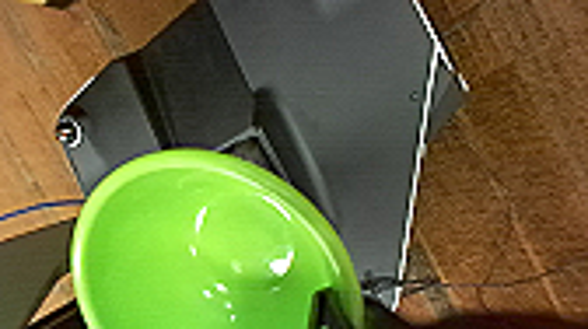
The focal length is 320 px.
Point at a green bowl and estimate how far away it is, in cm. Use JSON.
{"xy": [211, 250], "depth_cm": 15.7}
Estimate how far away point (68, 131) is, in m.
0.577
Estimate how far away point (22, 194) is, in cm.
111.6
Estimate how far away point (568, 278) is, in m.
0.630
